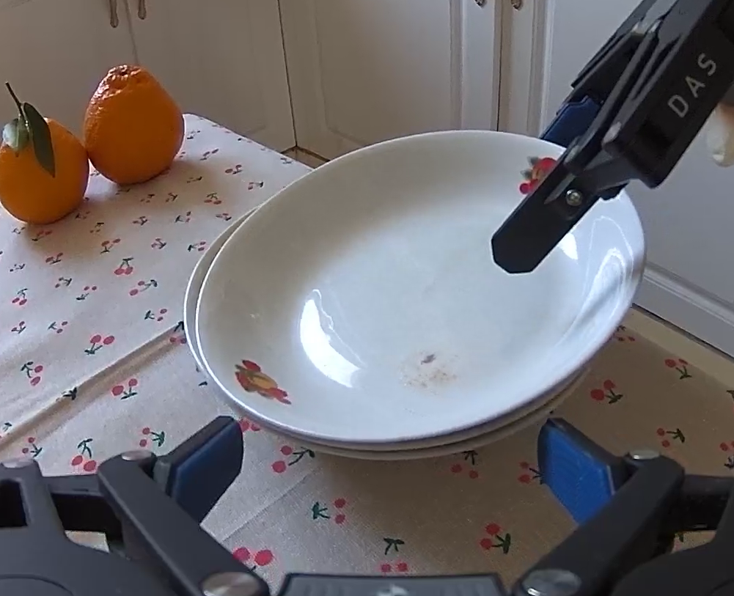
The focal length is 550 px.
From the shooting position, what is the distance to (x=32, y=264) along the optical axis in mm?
329

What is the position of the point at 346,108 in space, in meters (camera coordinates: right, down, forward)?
(-0.050, -0.435, 1.203)

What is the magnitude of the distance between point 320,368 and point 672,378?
15.7 cm

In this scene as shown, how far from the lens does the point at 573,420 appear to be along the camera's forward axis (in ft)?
0.681

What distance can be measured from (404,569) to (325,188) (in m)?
0.170

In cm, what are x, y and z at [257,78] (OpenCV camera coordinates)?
(-27.2, -53.8, 124.9)

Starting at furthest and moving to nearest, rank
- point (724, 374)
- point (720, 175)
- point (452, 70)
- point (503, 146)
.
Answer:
point (452, 70) > point (724, 374) > point (720, 175) > point (503, 146)

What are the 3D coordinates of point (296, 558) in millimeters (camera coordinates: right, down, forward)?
(-25, 90, 173)

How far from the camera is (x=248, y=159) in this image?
41.4 centimetres

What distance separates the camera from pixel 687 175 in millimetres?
690

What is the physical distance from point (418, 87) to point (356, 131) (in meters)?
0.254

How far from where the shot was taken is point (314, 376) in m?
0.188

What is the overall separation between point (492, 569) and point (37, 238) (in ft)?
1.218

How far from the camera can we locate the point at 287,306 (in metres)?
0.228

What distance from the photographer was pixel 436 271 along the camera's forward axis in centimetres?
22.5

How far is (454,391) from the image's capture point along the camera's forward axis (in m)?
0.173

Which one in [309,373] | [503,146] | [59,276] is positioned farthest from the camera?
[59,276]

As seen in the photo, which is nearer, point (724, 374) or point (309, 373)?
point (309, 373)

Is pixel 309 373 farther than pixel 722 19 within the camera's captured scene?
Yes

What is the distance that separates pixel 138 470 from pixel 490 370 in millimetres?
118

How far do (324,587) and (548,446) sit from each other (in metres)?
0.084

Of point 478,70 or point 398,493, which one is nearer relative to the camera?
point 398,493

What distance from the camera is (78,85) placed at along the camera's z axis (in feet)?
3.125
